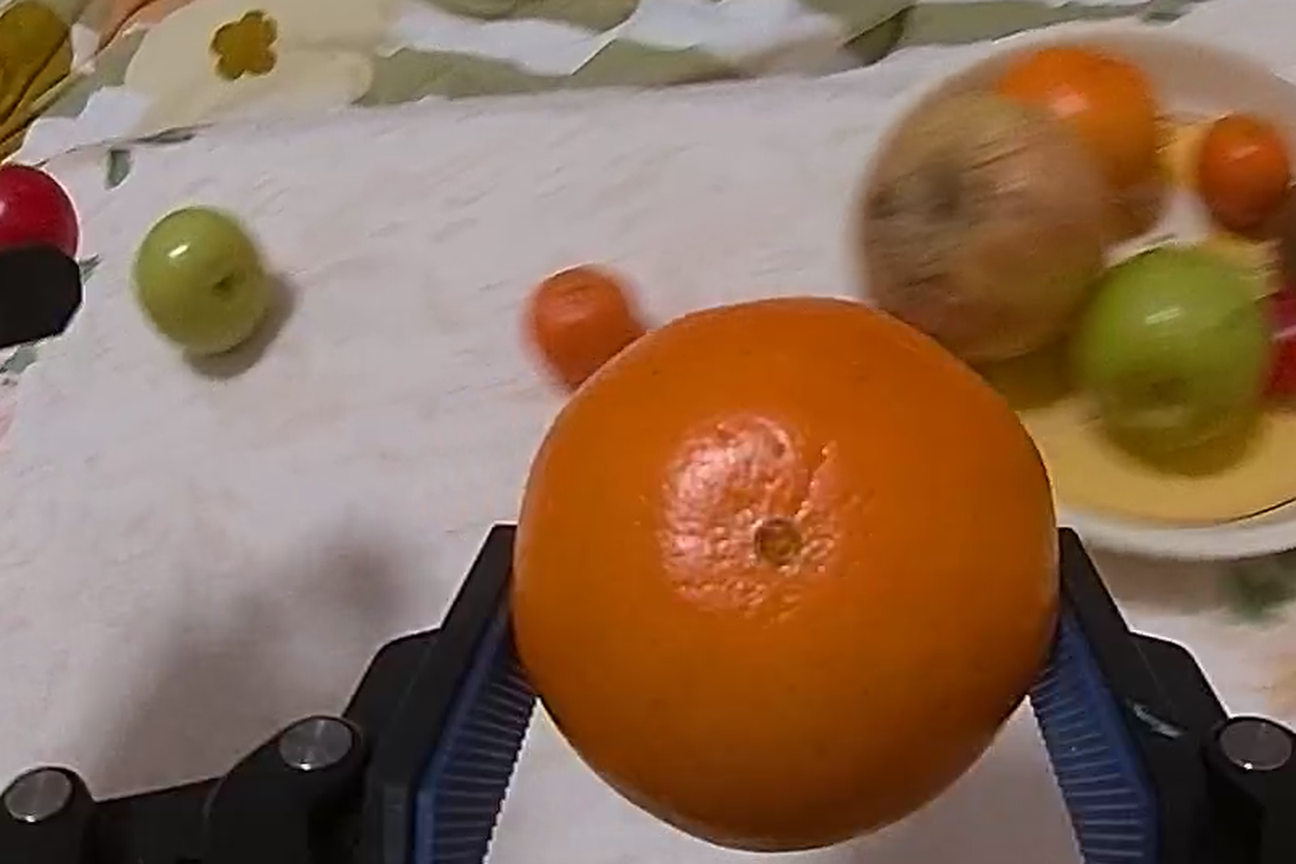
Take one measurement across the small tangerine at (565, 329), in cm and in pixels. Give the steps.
Actual size ≈ 3.5 cm
Edge pixels: (534, 355), (625, 283)
Size in the image = √((625 - 534)² + (355 - 283)²) = 116 px
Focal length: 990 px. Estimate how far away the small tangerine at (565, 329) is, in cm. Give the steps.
Distance from the camera = focal length × actual size / size in the image = 990 × 3.5 / 116 = 29.9 cm
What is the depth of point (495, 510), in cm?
28.4
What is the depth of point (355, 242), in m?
0.36
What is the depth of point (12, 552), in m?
0.29
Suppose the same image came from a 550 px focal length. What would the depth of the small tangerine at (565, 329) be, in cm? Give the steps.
Distance from the camera = focal length × actual size / size in the image = 550 × 3.5 / 116 = 16.6 cm
